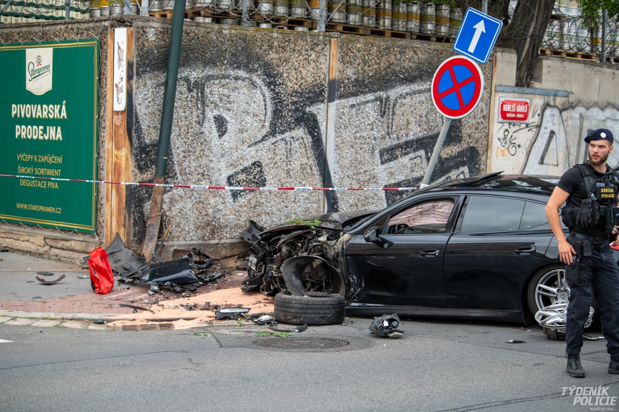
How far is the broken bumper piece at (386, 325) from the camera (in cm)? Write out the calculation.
Endpoints: (370, 330), (403, 331)
Actual size ≈ 32.5 cm
Apparent size = sqrt((403 - 370)^2 + (331 - 330)^2) = 33 px
Focal length ≈ 1430 px
Distance from the camera = focal length * actual size / apparent size = 1430 * 32.5 / 33 = 1408.3 cm
